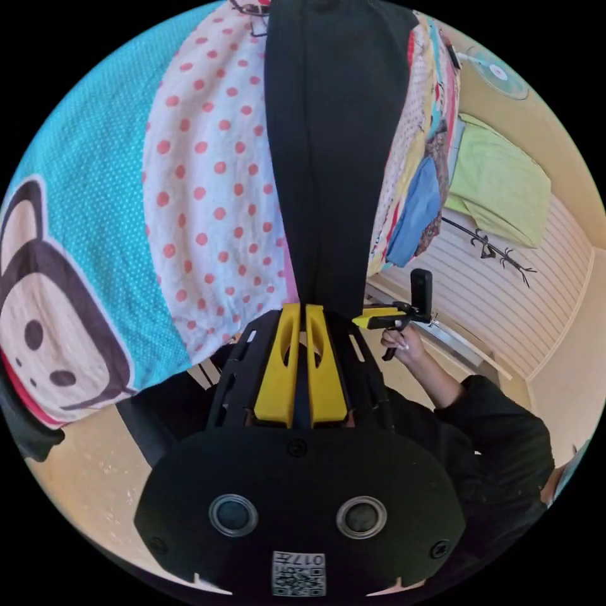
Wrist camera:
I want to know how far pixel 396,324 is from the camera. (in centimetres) 30.2
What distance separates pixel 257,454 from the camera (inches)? 1.7
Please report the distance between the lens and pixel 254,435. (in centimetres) 4.8
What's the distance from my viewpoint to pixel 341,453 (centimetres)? 4.4
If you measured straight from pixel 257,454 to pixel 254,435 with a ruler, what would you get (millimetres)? 7
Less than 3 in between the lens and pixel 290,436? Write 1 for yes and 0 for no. 1
